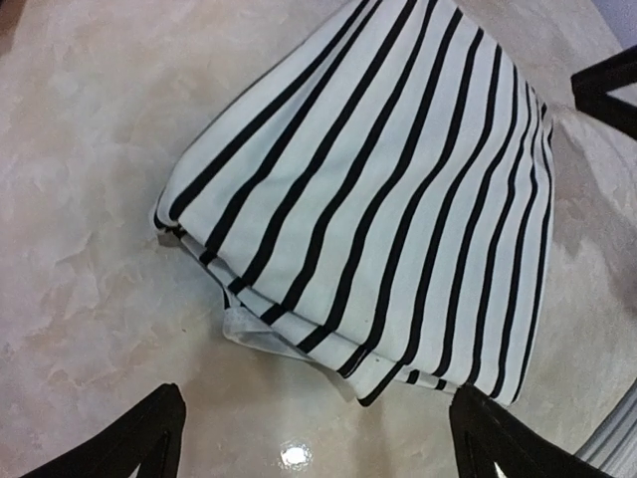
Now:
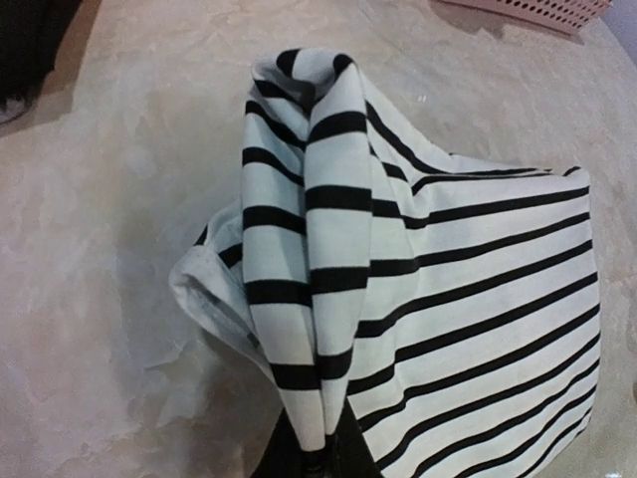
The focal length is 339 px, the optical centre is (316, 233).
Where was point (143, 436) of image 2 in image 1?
[53, 329]
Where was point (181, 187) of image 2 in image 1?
[97, 99]
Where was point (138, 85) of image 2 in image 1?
[69, 21]
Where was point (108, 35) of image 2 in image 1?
out of view
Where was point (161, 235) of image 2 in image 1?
[77, 141]
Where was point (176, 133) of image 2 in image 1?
[97, 56]
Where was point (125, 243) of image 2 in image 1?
[47, 151]
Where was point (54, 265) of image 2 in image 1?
out of view
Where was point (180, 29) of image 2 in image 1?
out of view
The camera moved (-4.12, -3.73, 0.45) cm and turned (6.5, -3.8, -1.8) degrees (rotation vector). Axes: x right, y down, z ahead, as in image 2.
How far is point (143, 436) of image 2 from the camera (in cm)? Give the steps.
In image 1: (53, 329)
Lens distortion: too large to triangulate
Estimated depth ~ 12.5 cm
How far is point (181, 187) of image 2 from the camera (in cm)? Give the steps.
In image 1: (97, 99)
Lens distortion: too large to triangulate
Estimated depth ~ 16.5 cm
